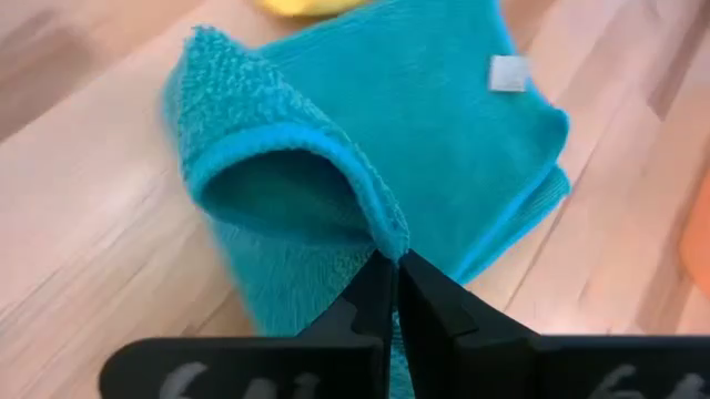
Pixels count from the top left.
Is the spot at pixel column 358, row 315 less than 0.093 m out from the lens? yes
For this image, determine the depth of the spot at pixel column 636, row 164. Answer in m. 0.266 m
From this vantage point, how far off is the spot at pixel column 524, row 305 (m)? 0.209 m
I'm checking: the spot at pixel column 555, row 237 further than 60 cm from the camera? no
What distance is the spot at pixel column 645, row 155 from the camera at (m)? 0.273 m
